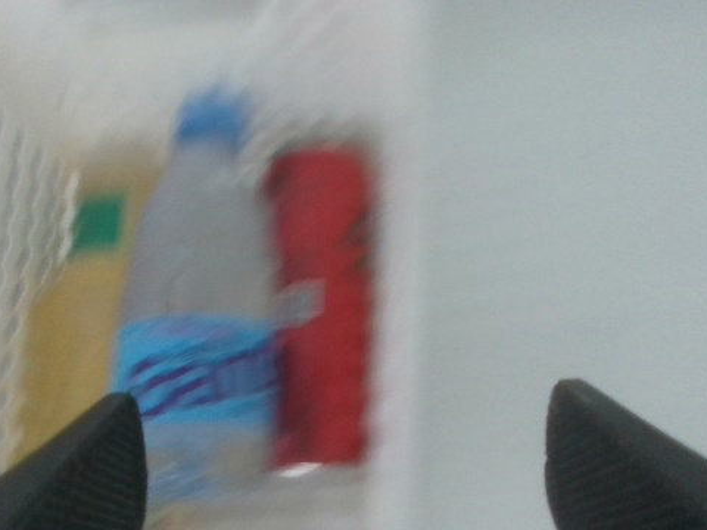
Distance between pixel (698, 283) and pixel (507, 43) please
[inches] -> 6.5 in.
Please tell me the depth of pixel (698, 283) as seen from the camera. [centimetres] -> 34.4 cm.
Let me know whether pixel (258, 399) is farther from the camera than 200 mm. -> Yes.
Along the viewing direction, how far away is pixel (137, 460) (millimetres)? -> 112 mm.
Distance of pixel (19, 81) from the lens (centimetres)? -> 29.4 cm.
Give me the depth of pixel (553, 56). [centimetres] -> 38.0 cm.
